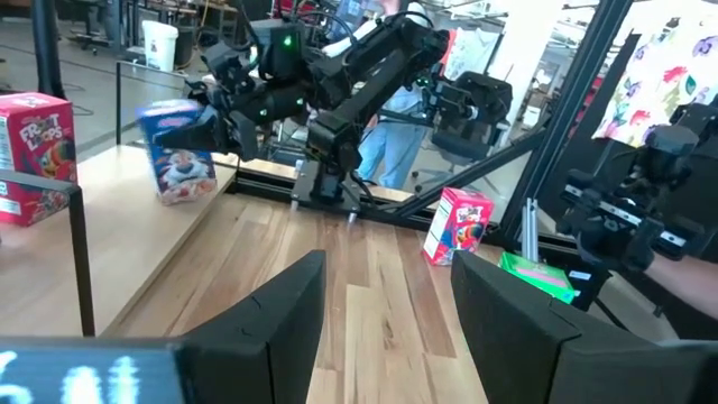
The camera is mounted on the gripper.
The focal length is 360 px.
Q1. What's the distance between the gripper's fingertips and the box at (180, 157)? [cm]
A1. Roughly 44.4 centimeters.

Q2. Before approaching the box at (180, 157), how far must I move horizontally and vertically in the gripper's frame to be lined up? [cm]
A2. 24.7 centimeters left and 4.7 centimeters down.

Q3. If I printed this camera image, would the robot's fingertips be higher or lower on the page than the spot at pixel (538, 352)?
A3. Higher.

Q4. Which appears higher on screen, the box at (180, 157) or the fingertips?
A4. The box at (180, 157).

